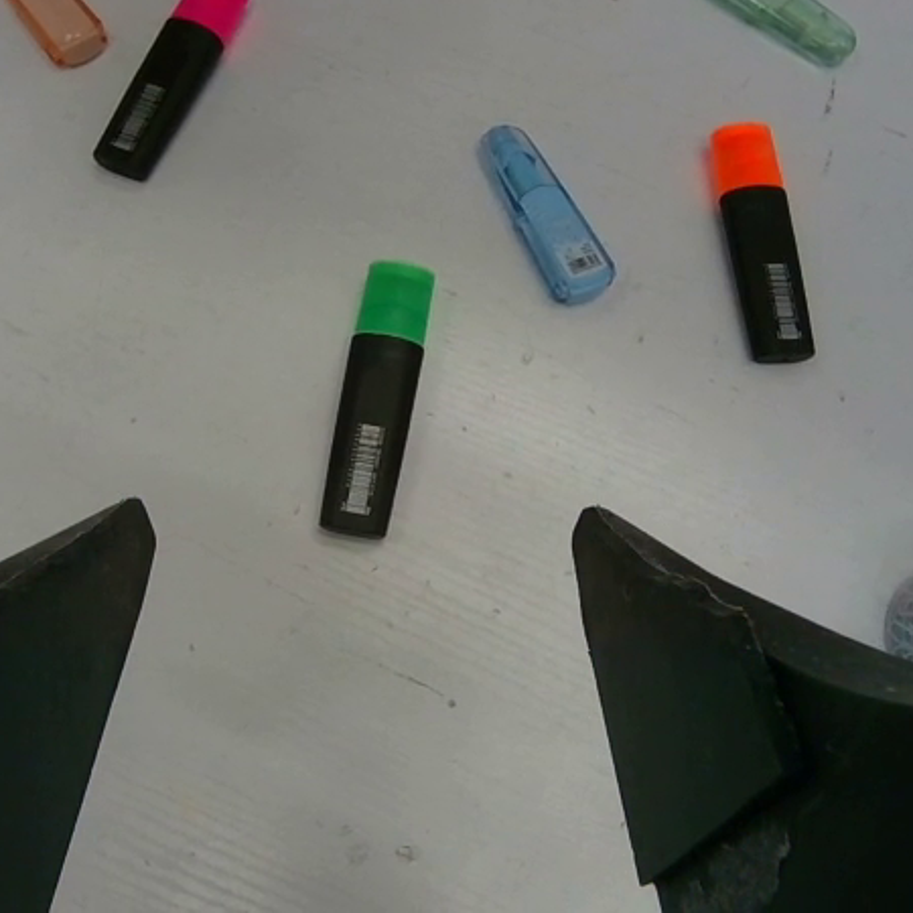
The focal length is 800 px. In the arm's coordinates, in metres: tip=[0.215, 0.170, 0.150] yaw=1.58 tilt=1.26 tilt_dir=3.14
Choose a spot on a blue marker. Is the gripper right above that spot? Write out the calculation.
Blue marker: at (577, 268)
Spot straight below the gripper: (366, 627)
Offset right in the picture ≈ 0.080 m
Offset up in the picture ≈ 0.135 m
Picture right, in the arm's axes = (cos(yaw), sin(yaw)) = (cos(1.58), sin(1.58)) = (-0.009, 1.000)
Picture up, in the arm's axes = (-sin(yaw), cos(yaw)) = (-1.000, -0.009)
Move = offset right * picture right + offset up * picture up = 0.080 * (-0.009, 1.000) + 0.135 * (-1.000, -0.009) = (-0.136, 0.079) m
Goal = tip + move = (0.215, 0.170) + (-0.136, 0.079) = (0.079, 0.249) m
Length of the move = sqrt((-0.136)^2 + 0.079^2) = 0.157 m
Lined up (within 0.02 m)? 0.157 >= 0.02, so no
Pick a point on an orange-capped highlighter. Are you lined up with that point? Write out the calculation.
Orange-capped highlighter: at (761, 248)
Spot straight below the gripper: (366, 627)
Offset right in the picture ≈ 0.155 m
Offset up in the picture ≈ 0.147 m
Picture right, in the arm's axes = (cos(yaw), sin(yaw)) = (cos(1.58), sin(1.58)) = (-0.009, 1.000)
Picture up, in the arm's axes = (-sin(yaw), cos(yaw)) = (-1.000, -0.009)
Move = offset right * picture right + offset up * picture up = 0.155 * (-0.009, 1.000) + 0.147 * (-1.000, -0.009) = (-0.148, 0.154) m
Goal = tip + move = (0.215, 0.170) + (-0.148, 0.154) = (0.067, 0.324) m
Length of the move = sqrt((-0.148)^2 + 0.154^2) = 0.214 m
Lined up (within 0.02 m)? 0.214 >= 0.02, so no
